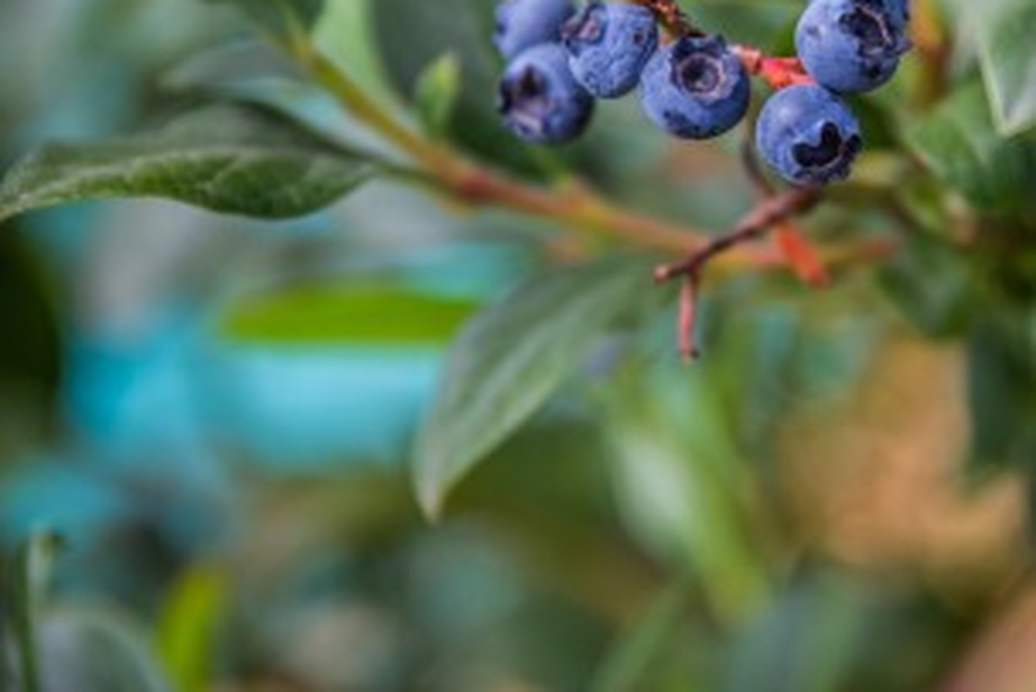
| the blueberry at (850, 39) distance from lens | 38.5 cm |
| estimated 3D distance, the blueberry cluster at (703, 69) to the blueberry at (850, 39) | 2.0 cm |
